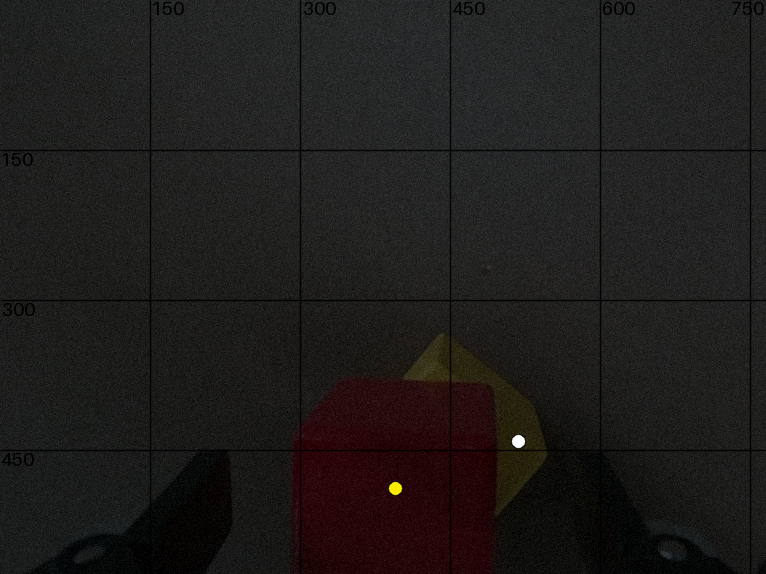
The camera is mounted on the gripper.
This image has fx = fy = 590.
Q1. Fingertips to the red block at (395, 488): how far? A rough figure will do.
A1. The red block at (395, 488) is located 27 mm from the end effector's fingertips.

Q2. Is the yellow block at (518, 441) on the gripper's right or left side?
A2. With the gripper as reference, the yellow block at (518, 441) sits to the right.

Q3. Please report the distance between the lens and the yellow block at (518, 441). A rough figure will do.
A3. The z-distance from the camera to the yellow block at (518, 441) is 189 mm.

